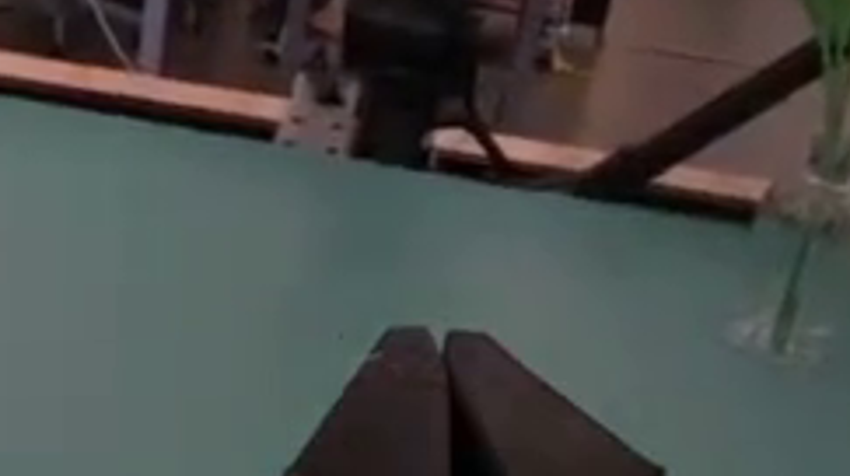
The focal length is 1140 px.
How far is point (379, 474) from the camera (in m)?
0.075
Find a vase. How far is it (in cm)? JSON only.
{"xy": [806, 243], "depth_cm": 64.4}
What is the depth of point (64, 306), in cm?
58.4
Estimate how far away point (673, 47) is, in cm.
475.5
